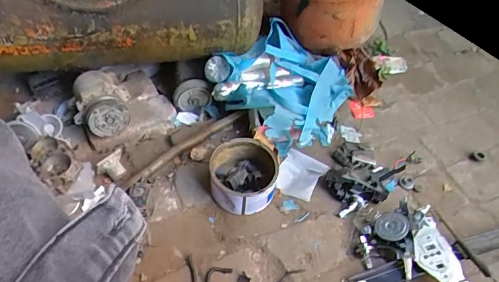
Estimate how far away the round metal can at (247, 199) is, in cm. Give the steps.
Edge pixels: (244, 137), (244, 215)
True size ≈ 18.2 cm
Size in pixels = 215 − 137 = 78 px
Focal length ≈ 400 px
Distance from the camera = focal length × true size / size in pixels = 400 × 18.2 / 78 = 93.3 cm
